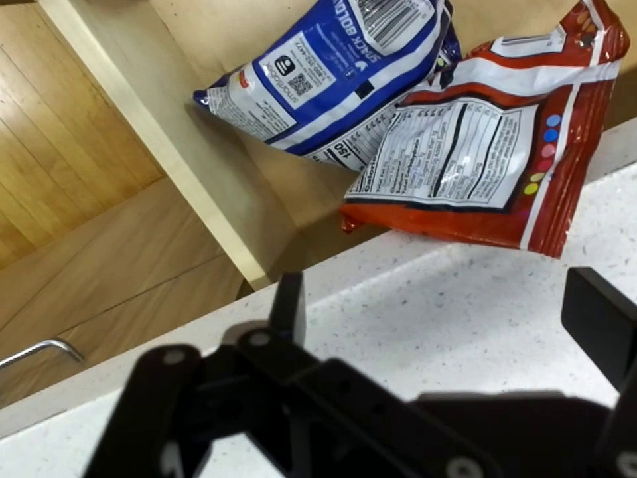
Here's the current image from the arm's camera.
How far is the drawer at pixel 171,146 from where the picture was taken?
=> 25.8 centimeters
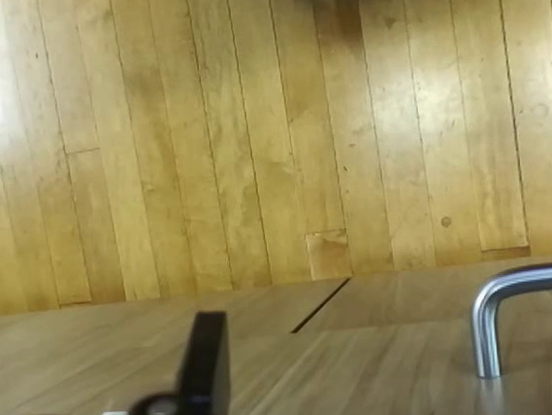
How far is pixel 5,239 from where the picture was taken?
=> 108.0 centimeters
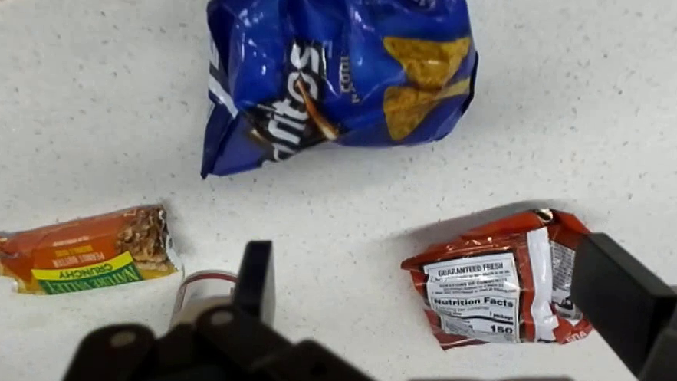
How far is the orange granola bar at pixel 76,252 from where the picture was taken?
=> 32.6 centimeters
